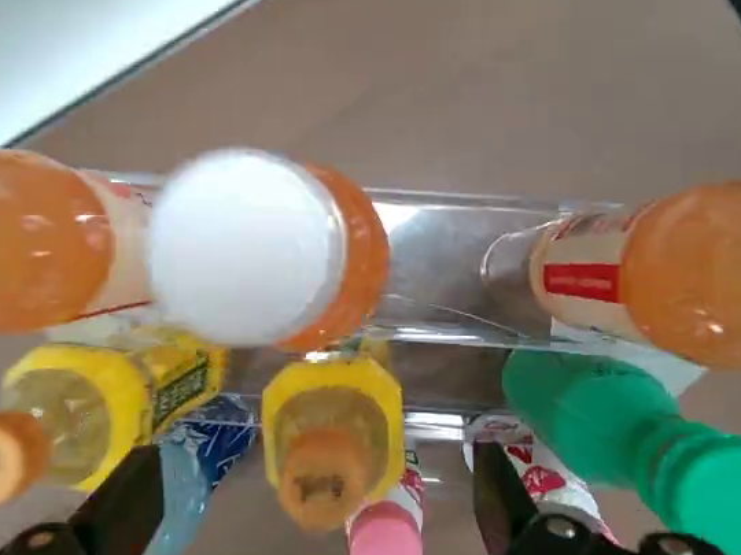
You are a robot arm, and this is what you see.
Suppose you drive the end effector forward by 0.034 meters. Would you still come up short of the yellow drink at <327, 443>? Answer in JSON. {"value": false}
